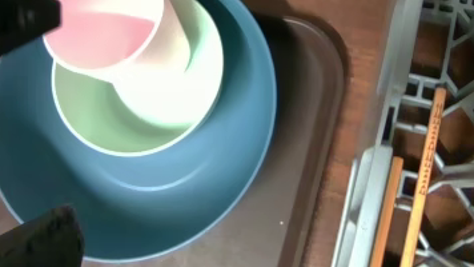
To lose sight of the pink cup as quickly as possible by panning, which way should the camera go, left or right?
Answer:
Right.
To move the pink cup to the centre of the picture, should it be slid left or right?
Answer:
Right.
